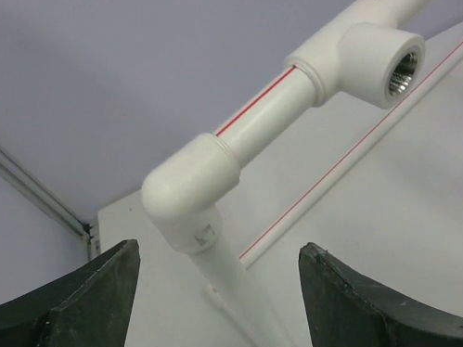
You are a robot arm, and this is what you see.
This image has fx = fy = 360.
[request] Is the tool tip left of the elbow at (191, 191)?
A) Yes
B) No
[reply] B
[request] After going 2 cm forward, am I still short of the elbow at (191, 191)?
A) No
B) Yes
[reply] B
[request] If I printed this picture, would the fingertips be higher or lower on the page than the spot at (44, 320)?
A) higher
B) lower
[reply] A
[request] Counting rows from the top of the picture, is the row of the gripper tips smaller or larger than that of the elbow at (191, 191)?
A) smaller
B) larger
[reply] B
